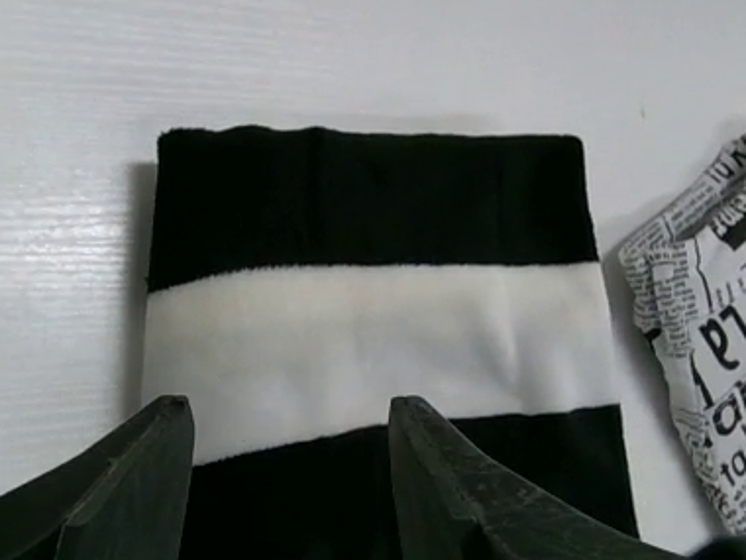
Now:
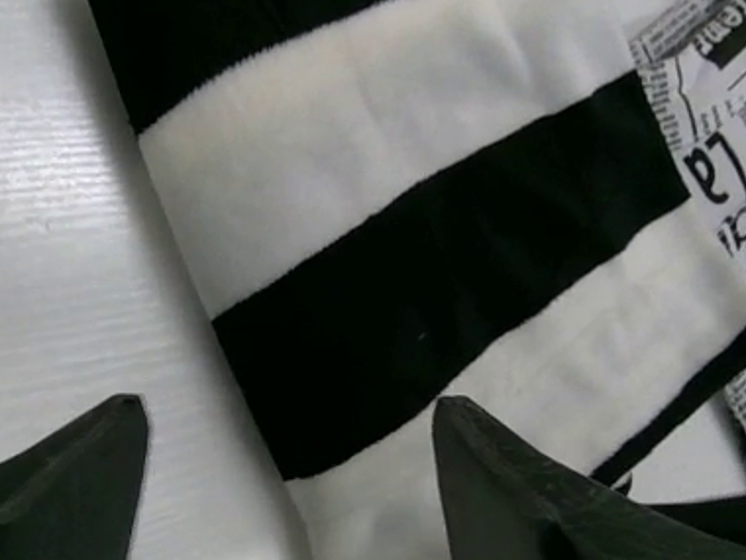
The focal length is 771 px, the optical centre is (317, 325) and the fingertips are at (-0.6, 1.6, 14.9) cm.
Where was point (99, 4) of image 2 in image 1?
[164, 179]
